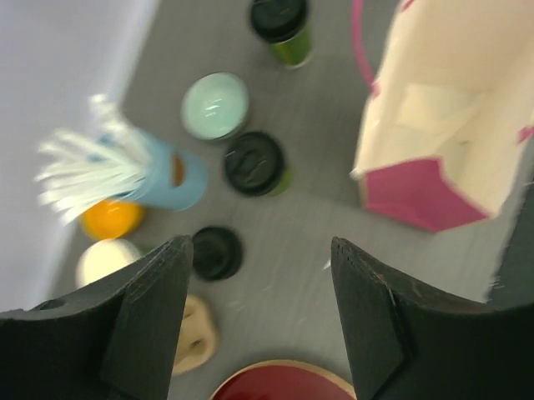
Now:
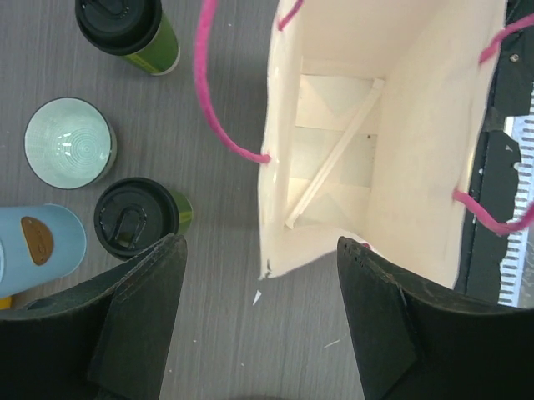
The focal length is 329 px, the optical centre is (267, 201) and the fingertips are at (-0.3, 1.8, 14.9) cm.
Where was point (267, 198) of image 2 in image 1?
[370, 127]
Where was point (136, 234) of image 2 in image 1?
[251, 173]
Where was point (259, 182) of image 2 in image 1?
[363, 111]
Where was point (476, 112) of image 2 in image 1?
out of view
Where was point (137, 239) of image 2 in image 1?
[251, 177]
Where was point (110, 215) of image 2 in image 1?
[235, 155]
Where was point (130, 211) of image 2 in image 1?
[251, 154]
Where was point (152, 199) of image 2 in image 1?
[270, 148]
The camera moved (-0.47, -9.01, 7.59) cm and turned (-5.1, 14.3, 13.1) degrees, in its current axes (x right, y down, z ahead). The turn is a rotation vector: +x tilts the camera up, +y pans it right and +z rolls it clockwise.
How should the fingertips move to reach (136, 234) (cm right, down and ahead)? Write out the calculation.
Match in image 1: (251, 173)
Lens distortion: small
With the camera's turn undone = (251, 173) rotated by (5.1, -14.3, -13.1) degrees = (156, 156)
Parallax in y = 156 - 234 = -78 px
Pixels from centre = 156 - 201 = -45 px
Depth = (focal length * move down - pixels from centre * move ahead) / parallax = (329 * (-9.01) - (-45) * 7.59) / (-78) = (-2964.29 - (-341.55)) / (-78) = -2622.74 / (-78) = 33.6 cm
Right of the camera = (x - centre x) * depth / focal length = (136 - 267) * 33.6 / 329 = -13.4 cm
Down from the camera = (y - centre y) * depth / focal length = (234 - 201) * 33.6 / 329 = 3.4 cm
Offset = (right, down, depth) - fingertips = (-13.4, 3.4, 33.6) - (-0.3, 1.8, 14.9) = (-13.1, 1.6, 18.7) cm
Between the fingers? no
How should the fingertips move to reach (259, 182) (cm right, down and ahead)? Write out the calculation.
Match in image 1: (363, 111)
Lens distortion: small
With the camera's turn undone = (363, 111) rotated by (5.1, -14.3, -13.1) degrees = (255, 72)
Parallax in y = 72 - 182 = -110 px
Pixels from centre = 72 - 201 = -129 px
Depth = (focal length * move down - pixels from centre * move ahead) / parallax = (329 * (-9.01) - (-129) * 7.59) / (-110) = (-2964.29 - (-979.11)) / (-110) = -1985.18 / (-110) = 18.0 cm
Right of the camera = (x - centre x) * depth / focal length = (259 - 267) * 18.0 / 329 = -0.4 cm
Down from the camera = (y - centre y) * depth / focal length = (182 - 201) * 18.0 / 329 = -1.0 cm
Offset = (right, down, depth) - fingertips = (-0.4, -1.0, 18.0) - (-0.3, 1.8, 14.9) = (-0.1, -2.8, 3.1) cm
Between the fingers? no
